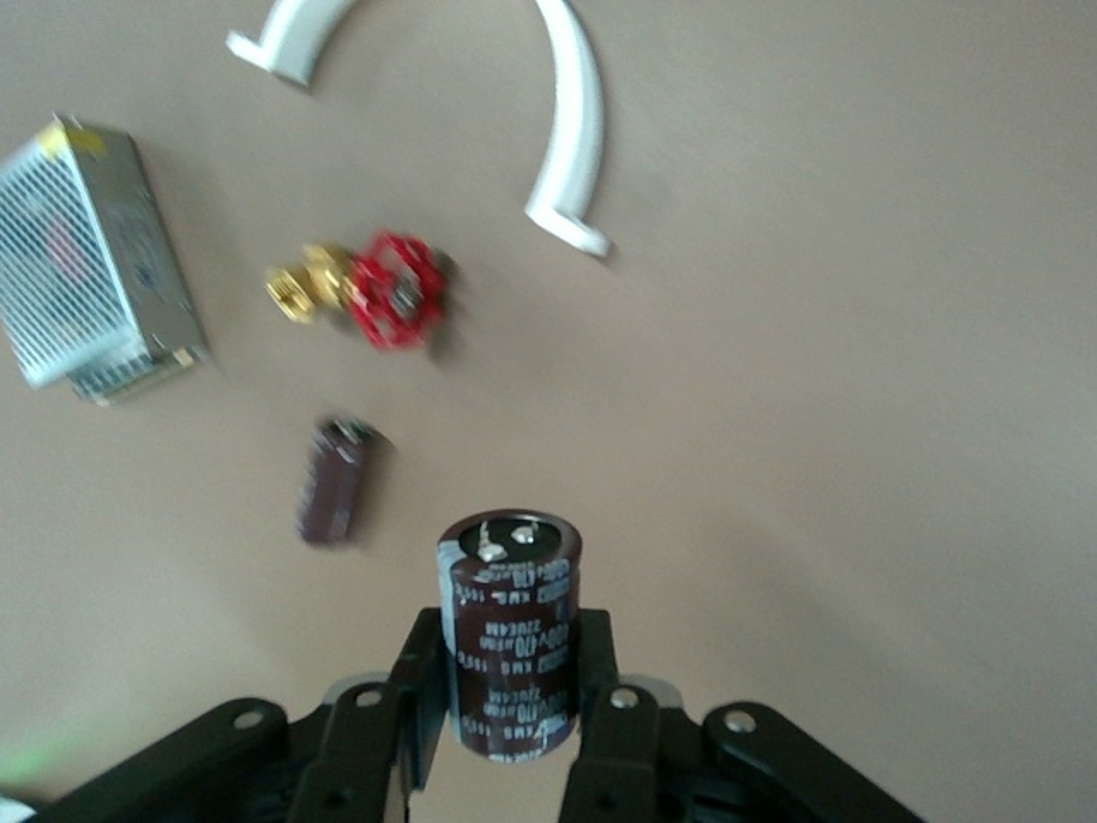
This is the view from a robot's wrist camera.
the depth move for the dark cylindrical electrolytic capacitor located at (508, 564) to reach the dark brown cylindrical capacitor located at (345, 444), relative to the camera, is farther
For it to be horizontally centred in the picture, the dark brown cylindrical capacitor located at (345, 444) would have to travel to the right.
